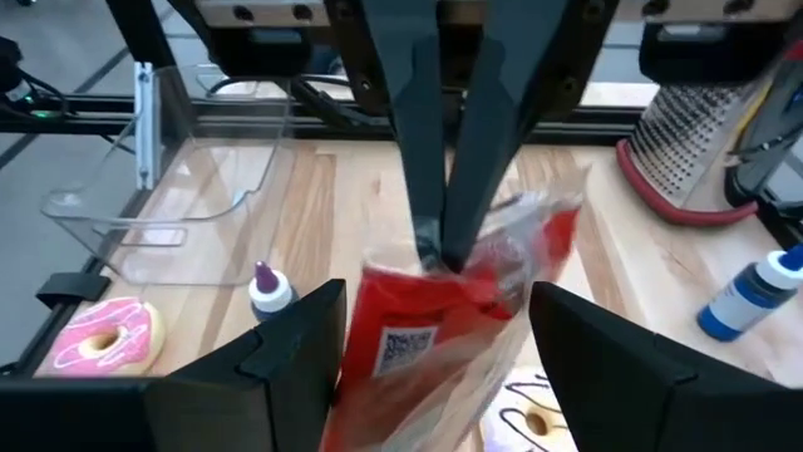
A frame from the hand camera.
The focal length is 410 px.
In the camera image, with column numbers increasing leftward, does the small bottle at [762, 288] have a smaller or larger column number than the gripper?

Smaller.

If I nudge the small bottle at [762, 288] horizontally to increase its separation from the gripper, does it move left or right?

Right.

